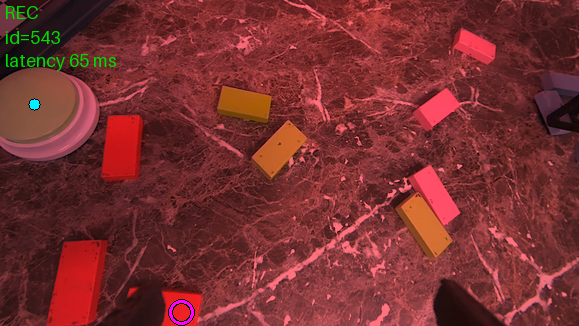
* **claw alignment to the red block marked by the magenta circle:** 10.0 cm to the left, 14.9 cm down
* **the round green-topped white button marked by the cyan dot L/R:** left
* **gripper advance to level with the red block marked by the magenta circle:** 9.0 cm
